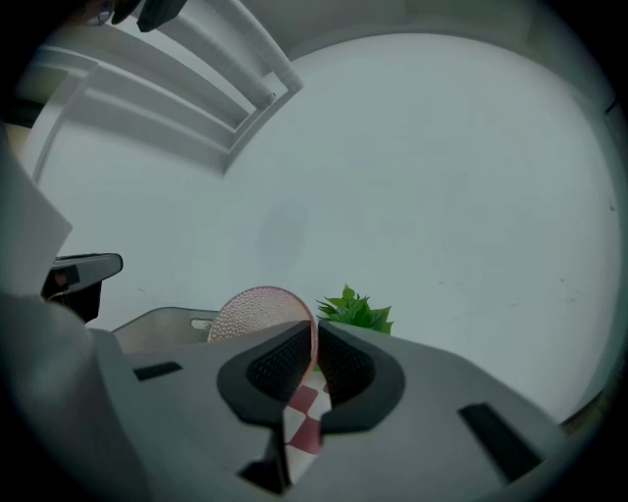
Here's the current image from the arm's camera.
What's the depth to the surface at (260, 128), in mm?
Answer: 669mm
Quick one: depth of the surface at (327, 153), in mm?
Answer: 479mm
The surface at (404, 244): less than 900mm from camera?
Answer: yes
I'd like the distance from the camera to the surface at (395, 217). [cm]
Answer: 37.5cm
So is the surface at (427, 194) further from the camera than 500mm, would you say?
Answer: no
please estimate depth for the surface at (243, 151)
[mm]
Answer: 712mm
